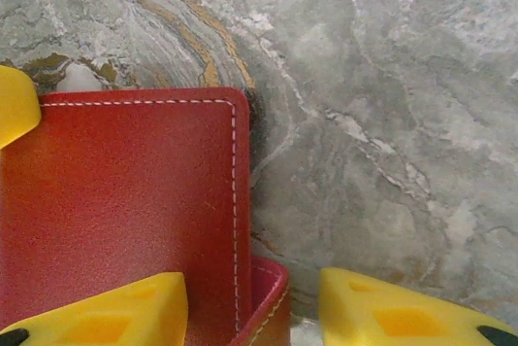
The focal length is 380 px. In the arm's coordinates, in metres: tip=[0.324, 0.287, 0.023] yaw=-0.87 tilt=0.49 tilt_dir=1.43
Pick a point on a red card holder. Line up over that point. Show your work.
Red card holder: pixel (124, 190)
Going straight down, the gripper lands at: (251, 288)
Offset right in the picture ≈ -0.033 m
Offset up in the picture ≈ 0.024 m
Picture right, in the arm's axes = (cos(yaw), sin(yaw)) = (cos(-0.87), sin(-0.87)) = (0.645, -0.764)
Picture up, in the arm's axes = (-sin(yaw), cos(yaw)) = (0.764, 0.645)
Move = offset right · picture right + offset up · picture up = -0.033 · (0.645, -0.764) + 0.024 · (0.764, 0.645) = (-0.003, 0.041) m
Goal = tip + move = (0.324, 0.287) + (-0.003, 0.041) = (0.321, 0.328) m
Length of the move = √((-0.003)² + 0.041²) = 0.041 m
Already lined up (within 0.02 m)? 0.041 ≥ 0.02, so no
